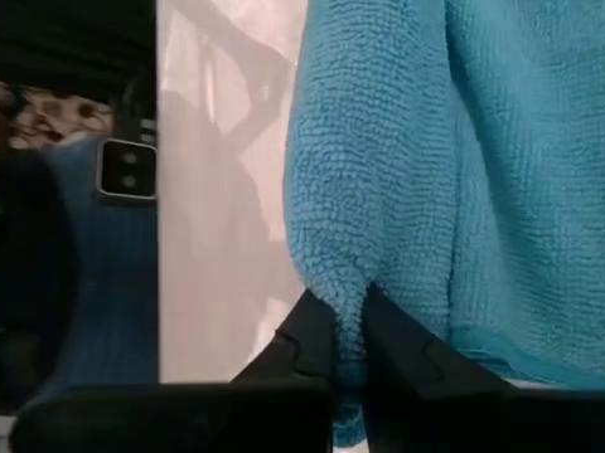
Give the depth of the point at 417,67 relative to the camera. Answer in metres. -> 0.114 m
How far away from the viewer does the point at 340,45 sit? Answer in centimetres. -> 10.9 cm
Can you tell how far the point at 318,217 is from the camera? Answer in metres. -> 0.099 m
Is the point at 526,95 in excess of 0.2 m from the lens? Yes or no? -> No
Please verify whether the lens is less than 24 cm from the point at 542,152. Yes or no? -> Yes
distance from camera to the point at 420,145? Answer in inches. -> 4.4 in
